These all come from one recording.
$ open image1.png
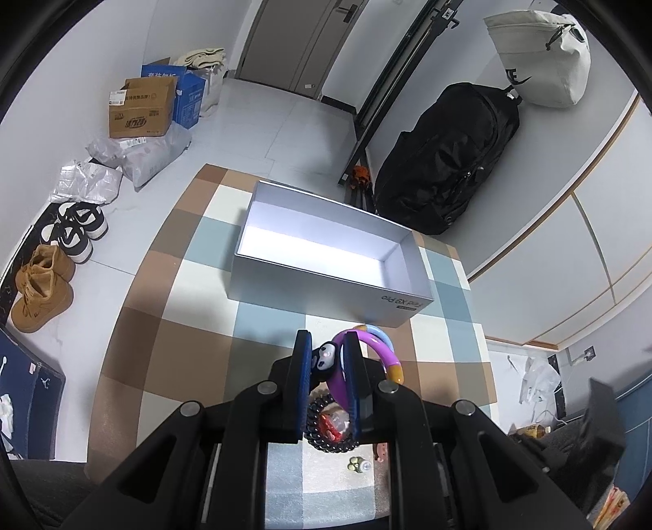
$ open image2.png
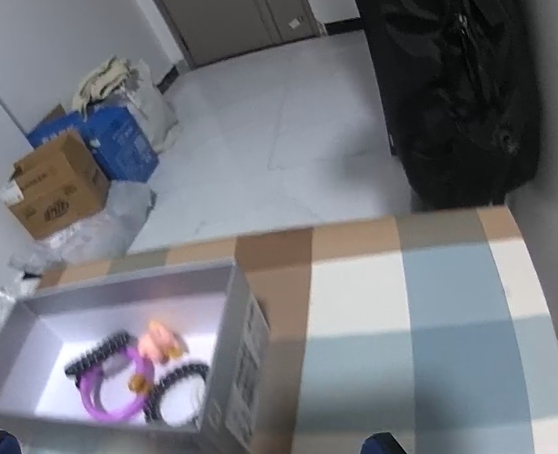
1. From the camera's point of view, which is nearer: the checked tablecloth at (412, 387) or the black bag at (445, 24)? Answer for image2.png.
the checked tablecloth
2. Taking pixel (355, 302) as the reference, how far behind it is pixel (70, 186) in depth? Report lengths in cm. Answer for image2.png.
around 77.2 cm
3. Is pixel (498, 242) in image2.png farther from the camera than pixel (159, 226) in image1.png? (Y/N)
N
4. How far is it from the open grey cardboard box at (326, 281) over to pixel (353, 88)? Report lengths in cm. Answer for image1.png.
around 241.1 cm
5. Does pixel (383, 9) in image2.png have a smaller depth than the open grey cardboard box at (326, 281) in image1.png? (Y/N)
N
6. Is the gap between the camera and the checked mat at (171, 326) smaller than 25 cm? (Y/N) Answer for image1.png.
Y
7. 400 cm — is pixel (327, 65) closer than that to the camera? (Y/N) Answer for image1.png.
Y
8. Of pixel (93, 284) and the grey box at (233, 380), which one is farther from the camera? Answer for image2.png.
pixel (93, 284)
